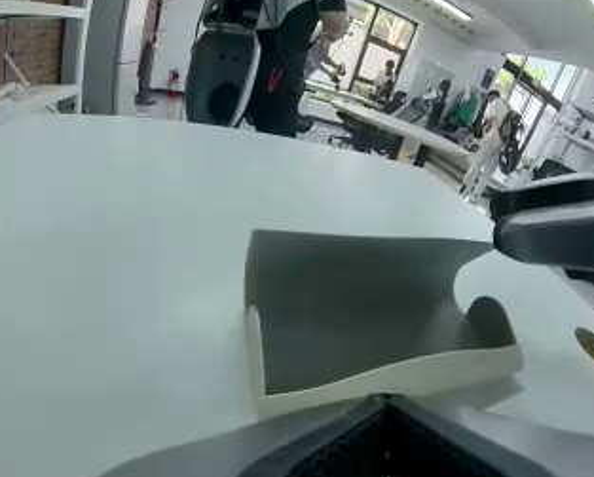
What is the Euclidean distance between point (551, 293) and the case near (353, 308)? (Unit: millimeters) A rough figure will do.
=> 274
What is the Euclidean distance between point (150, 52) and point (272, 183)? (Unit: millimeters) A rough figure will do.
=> 4684
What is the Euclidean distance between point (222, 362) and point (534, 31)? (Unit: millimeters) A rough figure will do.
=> 5459
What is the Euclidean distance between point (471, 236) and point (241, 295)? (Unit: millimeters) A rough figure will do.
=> 311
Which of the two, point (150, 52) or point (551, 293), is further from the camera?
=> point (150, 52)
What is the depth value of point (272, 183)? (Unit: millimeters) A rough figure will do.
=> 338
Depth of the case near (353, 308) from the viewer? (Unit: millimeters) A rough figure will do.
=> 174
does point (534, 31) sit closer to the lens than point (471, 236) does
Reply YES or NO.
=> NO
